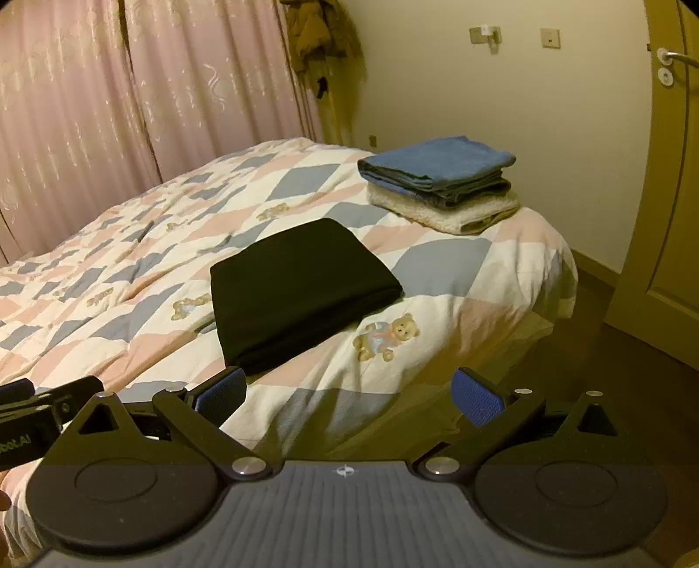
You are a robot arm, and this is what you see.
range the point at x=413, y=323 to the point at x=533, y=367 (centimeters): 79.5
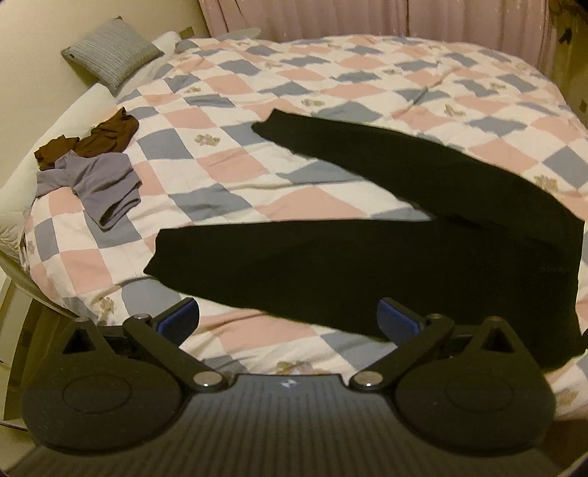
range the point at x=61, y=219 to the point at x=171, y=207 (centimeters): 34.1
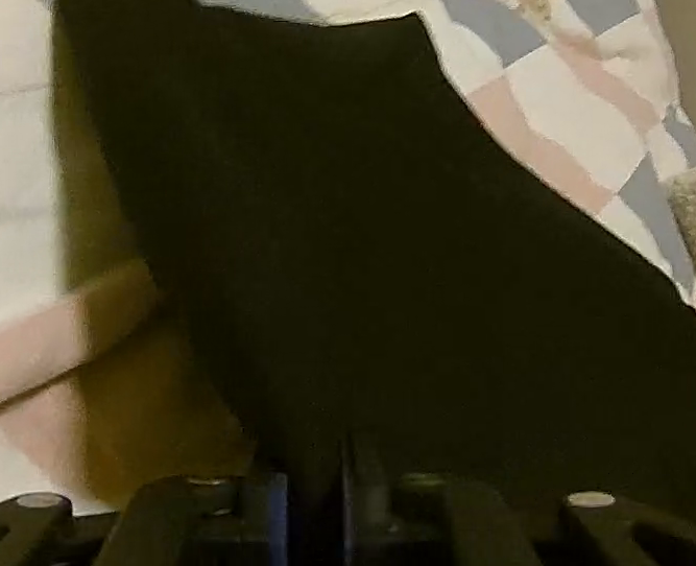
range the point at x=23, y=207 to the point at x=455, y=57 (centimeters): 28.7
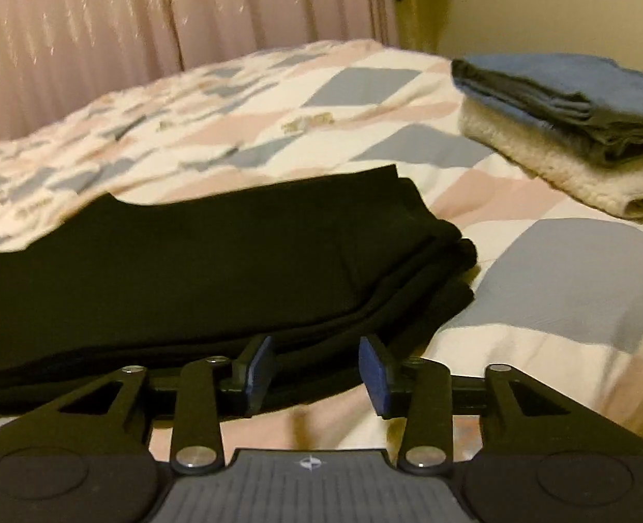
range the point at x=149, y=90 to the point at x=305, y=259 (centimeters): 113.6
